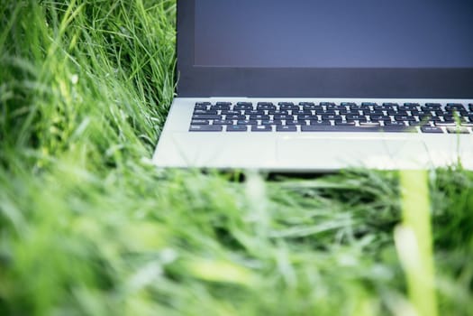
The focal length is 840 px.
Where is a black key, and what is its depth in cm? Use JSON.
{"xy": [358, 128], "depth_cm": 65.7}
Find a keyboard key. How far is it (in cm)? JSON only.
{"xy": [205, 128], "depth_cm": 65.7}
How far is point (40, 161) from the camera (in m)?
0.552
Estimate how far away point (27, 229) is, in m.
0.490
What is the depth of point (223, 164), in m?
0.601
